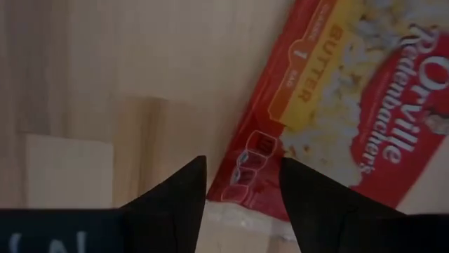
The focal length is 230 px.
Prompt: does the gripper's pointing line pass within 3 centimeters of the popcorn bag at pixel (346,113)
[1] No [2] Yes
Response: 1

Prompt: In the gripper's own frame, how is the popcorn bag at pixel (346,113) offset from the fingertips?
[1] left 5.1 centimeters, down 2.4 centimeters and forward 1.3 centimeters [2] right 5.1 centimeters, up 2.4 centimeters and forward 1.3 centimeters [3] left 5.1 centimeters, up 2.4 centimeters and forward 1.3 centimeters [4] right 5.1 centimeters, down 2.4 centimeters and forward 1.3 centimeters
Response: 2

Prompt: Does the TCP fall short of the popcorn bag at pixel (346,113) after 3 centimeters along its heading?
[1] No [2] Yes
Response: 1

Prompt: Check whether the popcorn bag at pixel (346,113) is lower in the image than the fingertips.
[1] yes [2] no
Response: 2

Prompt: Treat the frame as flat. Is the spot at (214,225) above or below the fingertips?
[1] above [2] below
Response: 2

